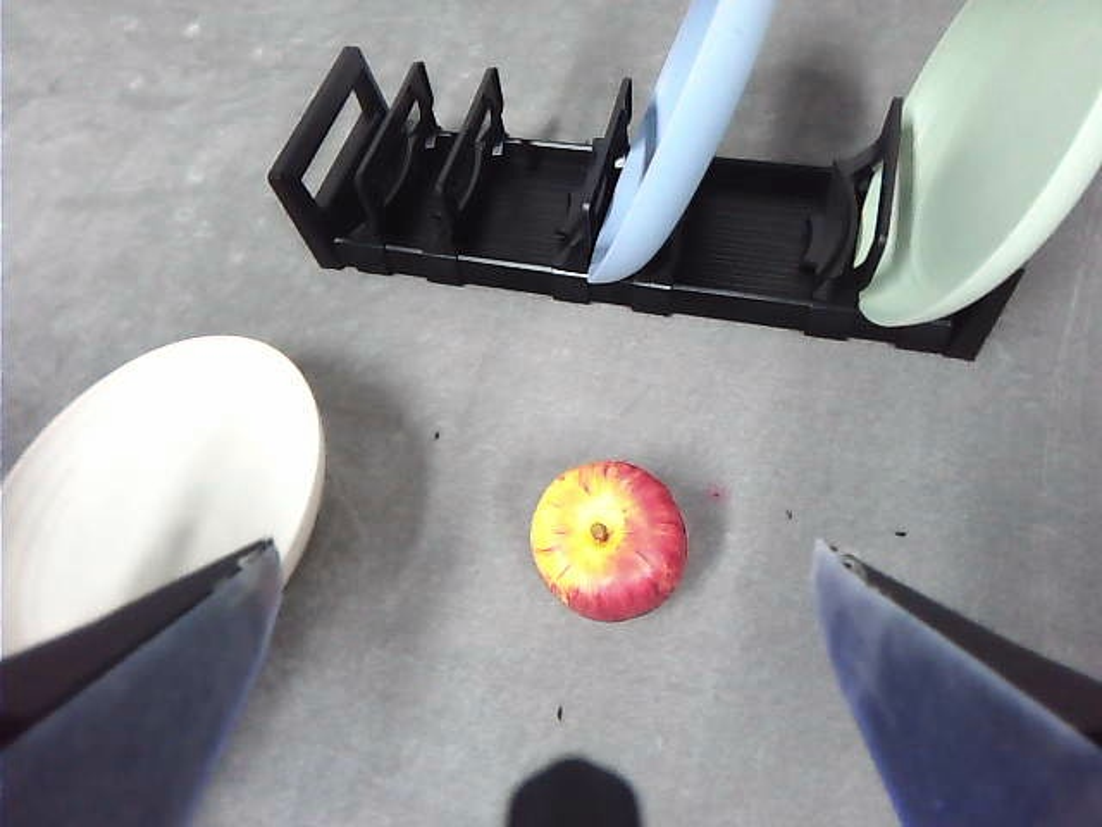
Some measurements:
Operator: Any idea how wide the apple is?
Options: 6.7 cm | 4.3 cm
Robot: 6.7 cm
